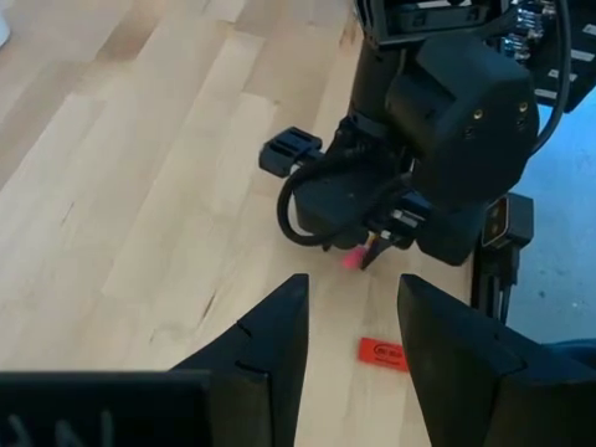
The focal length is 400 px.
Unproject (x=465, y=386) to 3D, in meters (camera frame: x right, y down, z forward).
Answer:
(0.028, 0.028, 0.066)

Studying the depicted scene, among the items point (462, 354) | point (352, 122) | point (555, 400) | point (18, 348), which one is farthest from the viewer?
point (18, 348)

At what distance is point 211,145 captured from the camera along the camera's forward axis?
0.446 m

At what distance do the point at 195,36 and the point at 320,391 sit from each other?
45.2cm

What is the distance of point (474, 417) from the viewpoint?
63 mm

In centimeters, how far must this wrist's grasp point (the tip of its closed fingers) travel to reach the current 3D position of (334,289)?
26.9

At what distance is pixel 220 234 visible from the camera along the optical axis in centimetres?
39.8

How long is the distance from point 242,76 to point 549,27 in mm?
498

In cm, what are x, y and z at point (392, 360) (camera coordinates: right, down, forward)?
(8.2, 11.8, 34.1)

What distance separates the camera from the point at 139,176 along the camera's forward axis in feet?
1.398

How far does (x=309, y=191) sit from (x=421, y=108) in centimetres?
9.6

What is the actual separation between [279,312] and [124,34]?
557 mm

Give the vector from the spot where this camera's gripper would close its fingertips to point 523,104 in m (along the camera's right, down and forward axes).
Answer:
(0.092, -0.076, 0.076)

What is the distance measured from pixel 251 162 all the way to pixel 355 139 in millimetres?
184

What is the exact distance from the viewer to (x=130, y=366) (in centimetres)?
34.0

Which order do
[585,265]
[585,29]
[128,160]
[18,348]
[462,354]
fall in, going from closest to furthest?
[462,354] < [18,348] < [128,160] < [585,29] < [585,265]

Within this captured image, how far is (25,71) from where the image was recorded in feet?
1.604

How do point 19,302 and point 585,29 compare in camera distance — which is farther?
point 585,29

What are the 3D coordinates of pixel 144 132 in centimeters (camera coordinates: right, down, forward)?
(-16.9, -10.1, 45.3)

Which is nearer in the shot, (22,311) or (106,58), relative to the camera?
(22,311)

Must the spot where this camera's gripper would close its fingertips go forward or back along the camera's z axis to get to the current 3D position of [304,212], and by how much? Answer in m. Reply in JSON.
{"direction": "forward", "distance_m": 0.163}

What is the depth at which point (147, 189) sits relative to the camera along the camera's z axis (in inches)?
16.51

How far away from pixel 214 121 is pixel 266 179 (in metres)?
0.099

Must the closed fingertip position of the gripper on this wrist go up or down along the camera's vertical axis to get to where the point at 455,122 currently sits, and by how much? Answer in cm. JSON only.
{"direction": "up", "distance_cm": 6.8}

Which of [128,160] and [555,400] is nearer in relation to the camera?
[555,400]

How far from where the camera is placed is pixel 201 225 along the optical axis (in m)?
0.402

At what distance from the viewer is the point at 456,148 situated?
192 millimetres
